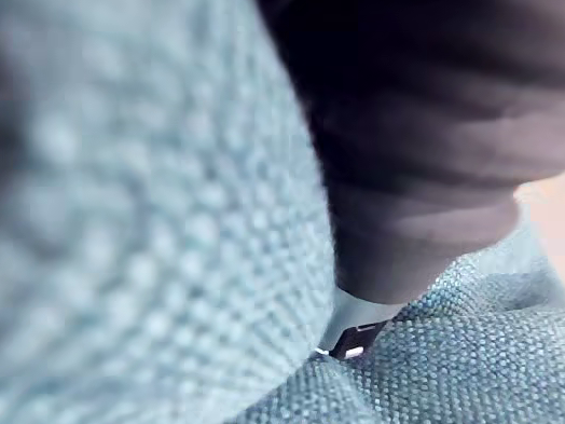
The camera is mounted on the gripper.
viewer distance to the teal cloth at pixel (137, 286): 43 millimeters.
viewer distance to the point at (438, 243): 70 millimeters.
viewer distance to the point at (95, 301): 41 millimeters.
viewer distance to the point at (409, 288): 80 millimeters.
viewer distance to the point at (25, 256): 37 millimeters.
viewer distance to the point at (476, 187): 61 millimeters.
